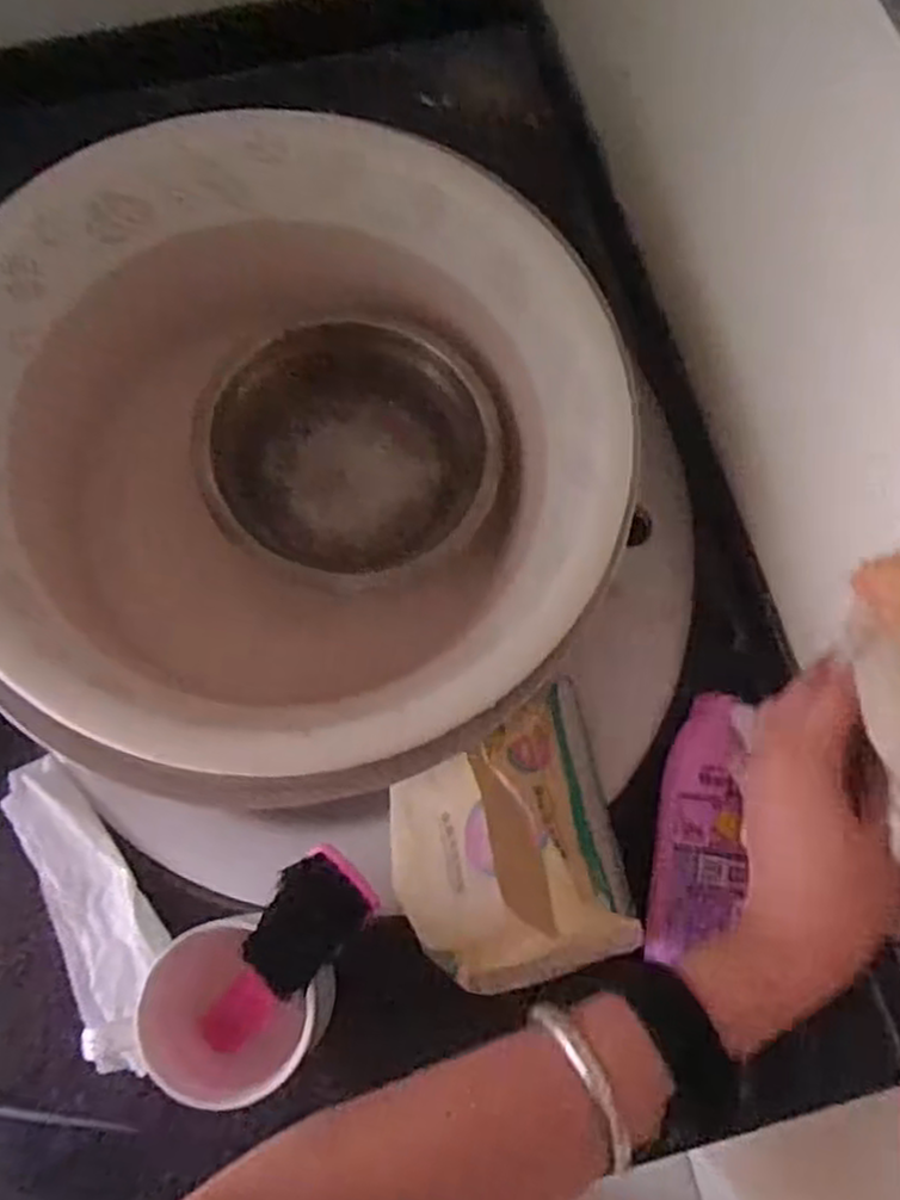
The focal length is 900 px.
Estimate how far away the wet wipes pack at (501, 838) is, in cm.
46.8
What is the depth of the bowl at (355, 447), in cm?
53.5
